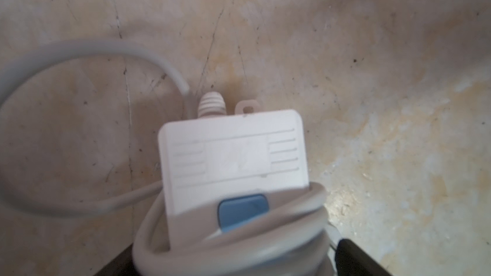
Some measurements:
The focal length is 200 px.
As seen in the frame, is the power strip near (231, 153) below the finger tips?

no

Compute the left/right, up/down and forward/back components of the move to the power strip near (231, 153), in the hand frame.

left: 0 cm / up: 5 cm / forward: 0 cm

